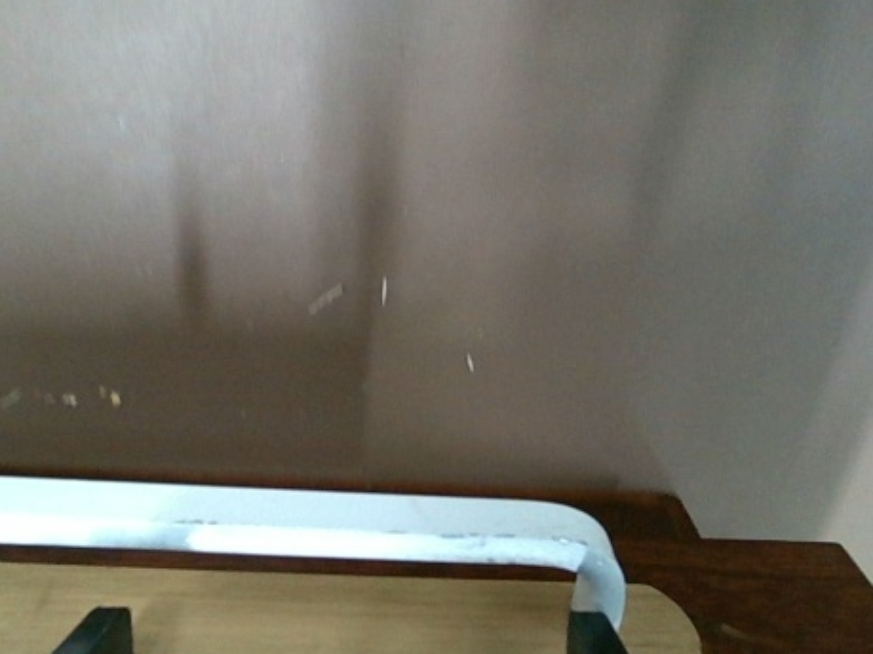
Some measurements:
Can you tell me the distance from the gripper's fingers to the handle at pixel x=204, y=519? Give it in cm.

Approx. 4.2 cm.

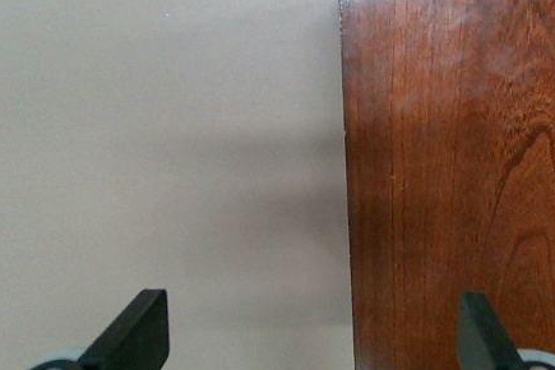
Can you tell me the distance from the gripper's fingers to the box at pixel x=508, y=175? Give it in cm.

Approx. 27.1 cm.

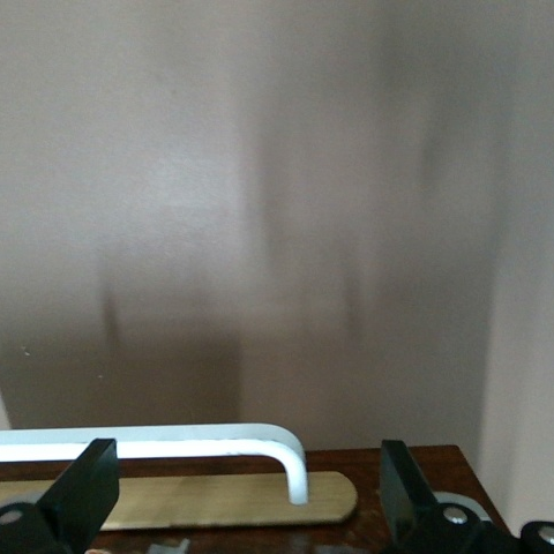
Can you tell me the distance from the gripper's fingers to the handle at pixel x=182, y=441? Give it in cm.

Approx. 3.5 cm.

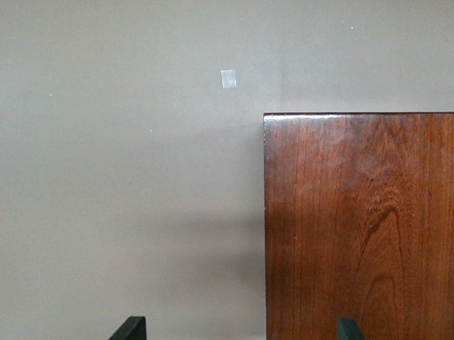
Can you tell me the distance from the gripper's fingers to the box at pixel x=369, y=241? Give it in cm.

Approx. 28.1 cm.

